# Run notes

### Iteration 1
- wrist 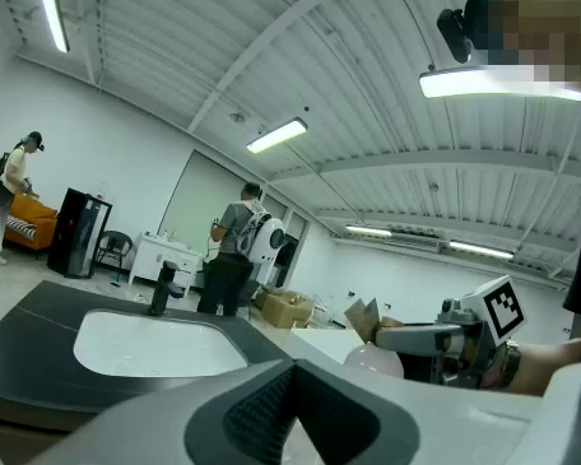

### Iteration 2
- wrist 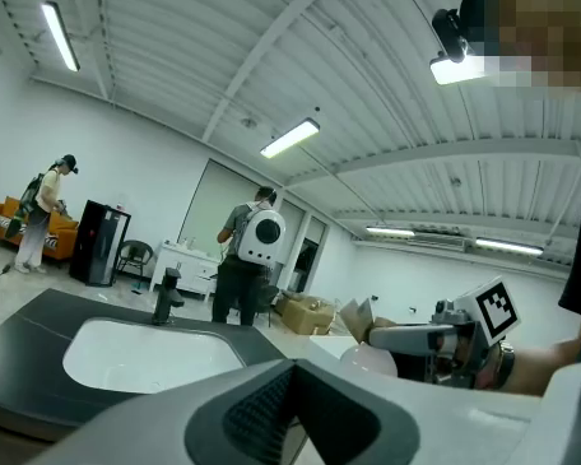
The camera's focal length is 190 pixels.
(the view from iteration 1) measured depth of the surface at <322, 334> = 1.66 metres.
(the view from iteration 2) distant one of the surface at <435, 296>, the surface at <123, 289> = The surface at <435, 296>.
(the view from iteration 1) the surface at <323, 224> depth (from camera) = 5.12 metres.
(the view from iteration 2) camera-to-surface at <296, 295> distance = 3.72 metres.
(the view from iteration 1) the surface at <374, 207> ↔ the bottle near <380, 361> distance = 4.02 metres.
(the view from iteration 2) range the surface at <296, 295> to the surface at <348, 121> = 3.08 metres.
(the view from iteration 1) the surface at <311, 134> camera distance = 2.55 metres.
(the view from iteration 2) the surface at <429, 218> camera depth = 3.08 metres.
